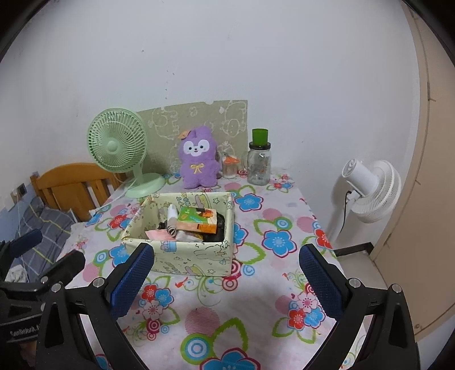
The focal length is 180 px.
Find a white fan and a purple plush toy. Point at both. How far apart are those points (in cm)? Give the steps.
White fan: at (370, 189), depth ≈ 53.3 cm
Purple plush toy: at (198, 160), depth ≈ 57.5 cm
Difference across the image ≈ 68.3 cm
Depth difference = 57.5 - 53.3 = 4.2 cm
Straight-line distance = sqrt(difference across the image^2 + depth difference^2) = sqrt(68.3^2 + 4.2^2) = 68.4 cm
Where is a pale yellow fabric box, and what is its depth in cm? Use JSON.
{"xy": [182, 258], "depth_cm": 27.6}
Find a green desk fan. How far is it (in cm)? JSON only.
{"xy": [118, 145], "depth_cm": 42.9}
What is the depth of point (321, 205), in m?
0.817
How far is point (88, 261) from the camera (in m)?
0.322
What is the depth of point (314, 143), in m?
0.652
